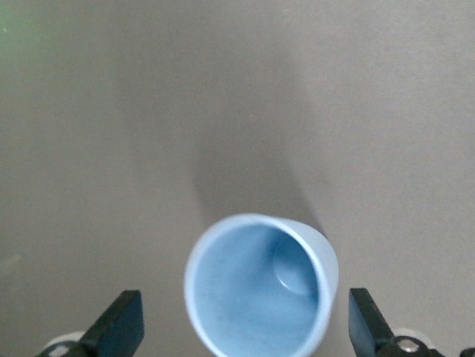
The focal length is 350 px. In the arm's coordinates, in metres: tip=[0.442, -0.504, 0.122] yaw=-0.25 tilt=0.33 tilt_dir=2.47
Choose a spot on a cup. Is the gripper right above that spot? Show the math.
Cup: pixel (263, 272)
Spot straight below the gripper: (297, 266)
Offset right in the image ≈ -0.023 m
Offset up in the image ≈ -0.003 m
Image right, in the arm's axes = (cos(yaw), sin(yaw)) = (cos(-0.25), sin(-0.25)) = (0.969, -0.247)
Image up, in the arm's axes = (-sin(yaw), cos(yaw)) = (0.247, 0.969)
Move = offset right · image right + offset up · image up = -0.023 · (0.969, -0.247) + (-0.003) · (0.247, 0.969) = (-0.023, 0.003) m
Goal = tip + move = (0.442, -0.504) + (-0.023, 0.003) = (0.419, -0.501) m
Distance to move = √((-0.023)² + 0.003²) = 0.023 m
Lined up (within 0.02 m)? 0.023 ≥ 0.02, so no
